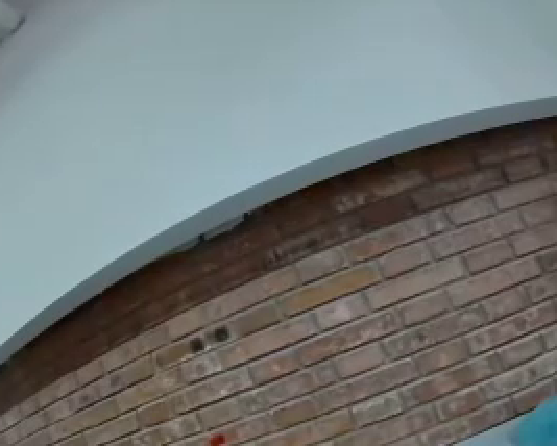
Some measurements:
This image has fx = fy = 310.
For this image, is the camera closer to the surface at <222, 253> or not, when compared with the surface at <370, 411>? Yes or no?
No
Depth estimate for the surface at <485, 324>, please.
Depth: 0.568 m.
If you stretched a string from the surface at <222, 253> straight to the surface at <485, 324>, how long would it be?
Somewhere around 0.638 m.
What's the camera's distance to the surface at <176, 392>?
About 0.730 m from the camera.
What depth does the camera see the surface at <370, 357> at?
Roughly 0.621 m.
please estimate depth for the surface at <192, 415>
The surface at <192, 415> sits about 0.701 m away.
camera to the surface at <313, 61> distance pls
Estimated at 0.713 m.
